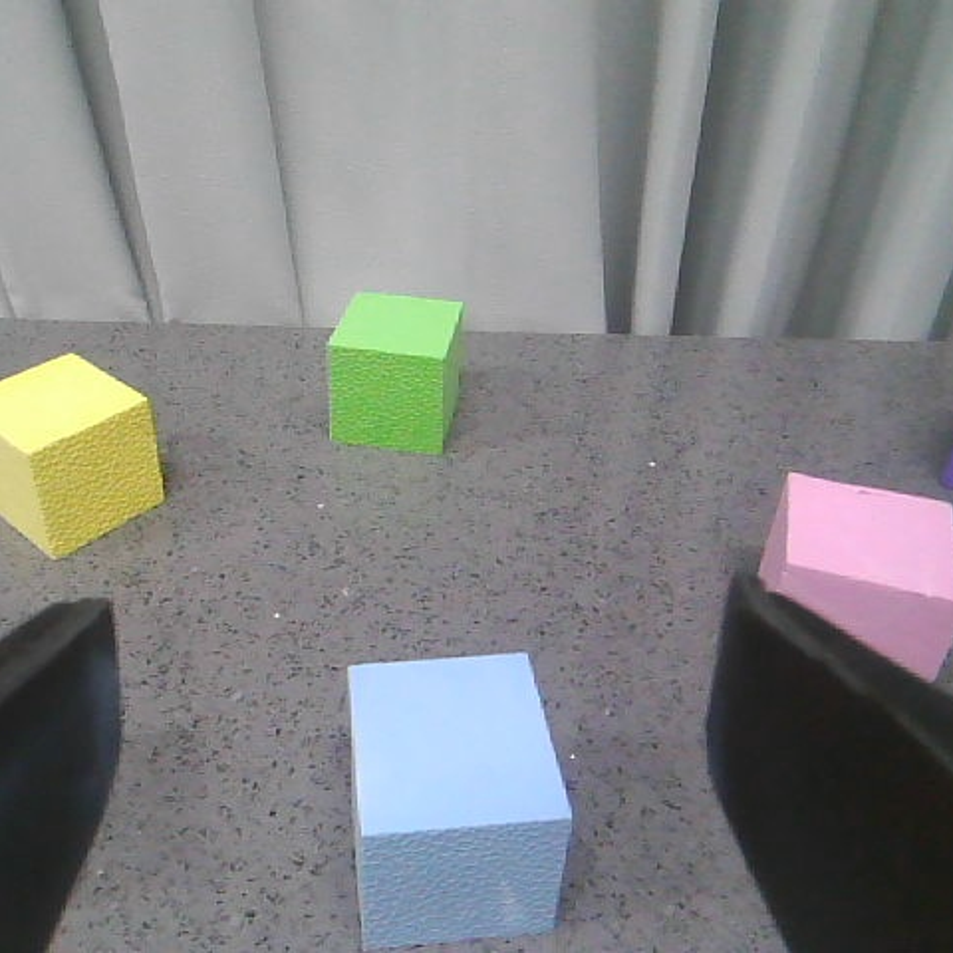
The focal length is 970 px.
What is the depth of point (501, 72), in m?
0.540
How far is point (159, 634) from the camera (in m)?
0.406
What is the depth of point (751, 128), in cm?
58.2
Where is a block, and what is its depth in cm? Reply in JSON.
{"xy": [461, 805], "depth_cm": 27.6}
